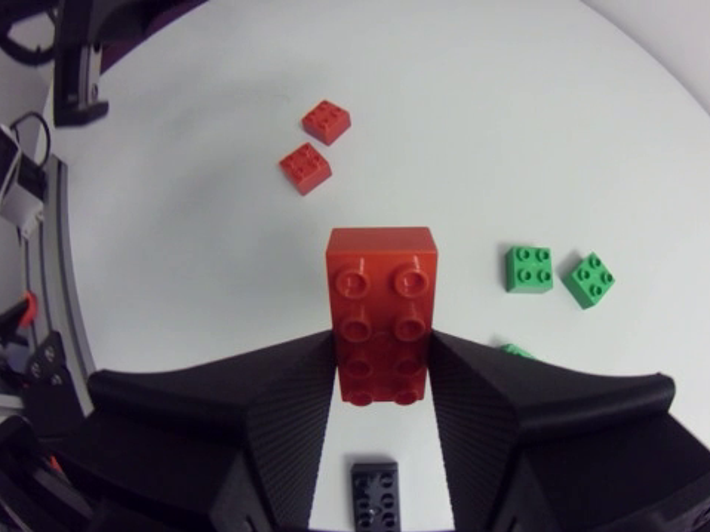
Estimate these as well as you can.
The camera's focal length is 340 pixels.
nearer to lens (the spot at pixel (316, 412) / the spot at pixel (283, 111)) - the spot at pixel (316, 412)
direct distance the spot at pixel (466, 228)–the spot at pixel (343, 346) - 0.180 metres
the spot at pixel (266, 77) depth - 0.332 metres
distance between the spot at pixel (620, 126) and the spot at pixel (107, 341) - 0.589 metres
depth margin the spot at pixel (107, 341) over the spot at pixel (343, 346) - 0.153 metres
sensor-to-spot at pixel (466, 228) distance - 0.253 metres
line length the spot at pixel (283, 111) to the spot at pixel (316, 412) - 0.306 metres
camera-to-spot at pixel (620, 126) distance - 0.268 metres
